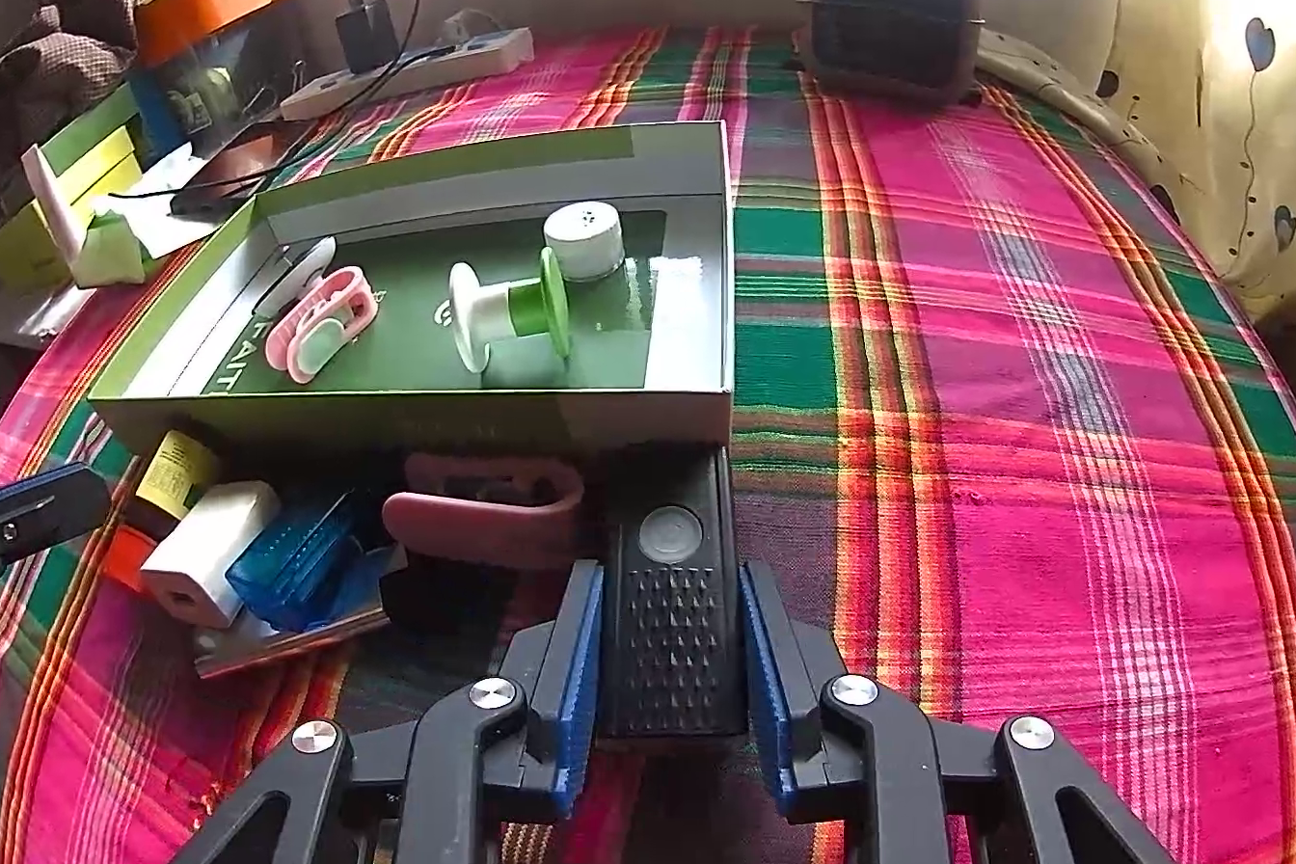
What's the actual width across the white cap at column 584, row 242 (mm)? 24 millimeters
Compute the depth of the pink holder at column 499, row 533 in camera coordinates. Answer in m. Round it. 0.13 meters
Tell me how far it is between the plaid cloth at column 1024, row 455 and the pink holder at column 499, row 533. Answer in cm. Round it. 14 centimeters
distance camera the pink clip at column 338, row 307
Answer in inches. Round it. 7 inches
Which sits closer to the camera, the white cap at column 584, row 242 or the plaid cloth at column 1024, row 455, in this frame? The plaid cloth
